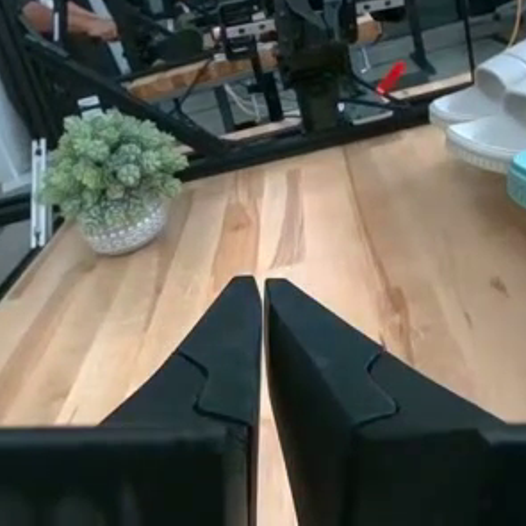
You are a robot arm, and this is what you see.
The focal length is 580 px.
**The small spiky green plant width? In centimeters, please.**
13.0 centimetres

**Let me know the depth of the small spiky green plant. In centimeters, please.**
Roughly 56.1 centimetres from the viewpoint.

